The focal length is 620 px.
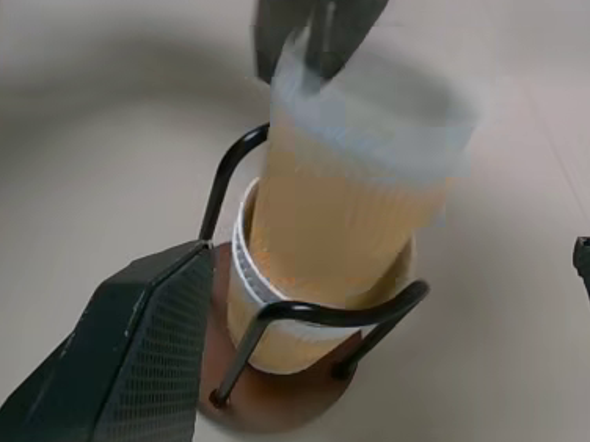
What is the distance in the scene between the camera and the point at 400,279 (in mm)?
236

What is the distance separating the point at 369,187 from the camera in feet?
0.630

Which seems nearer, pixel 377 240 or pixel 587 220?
pixel 377 240

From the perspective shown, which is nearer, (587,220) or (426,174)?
(426,174)

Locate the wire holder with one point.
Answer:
(298,311)

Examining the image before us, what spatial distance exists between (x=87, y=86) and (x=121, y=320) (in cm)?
33.8

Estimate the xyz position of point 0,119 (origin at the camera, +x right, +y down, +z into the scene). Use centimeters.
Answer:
(-16.6, -5.8, 35.9)

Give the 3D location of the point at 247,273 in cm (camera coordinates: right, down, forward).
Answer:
(-1.8, 2.1, 24.7)

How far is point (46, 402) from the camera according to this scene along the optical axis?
2.52 inches

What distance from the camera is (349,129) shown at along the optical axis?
0.184 meters

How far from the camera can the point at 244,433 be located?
0.302 meters

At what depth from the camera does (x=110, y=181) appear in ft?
1.163

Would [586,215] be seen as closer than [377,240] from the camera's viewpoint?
No

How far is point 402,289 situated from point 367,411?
0.369 feet

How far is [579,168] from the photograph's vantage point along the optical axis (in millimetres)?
460

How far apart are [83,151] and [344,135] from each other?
222 millimetres

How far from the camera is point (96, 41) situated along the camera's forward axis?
39.8cm

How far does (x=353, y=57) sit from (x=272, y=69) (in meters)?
0.033
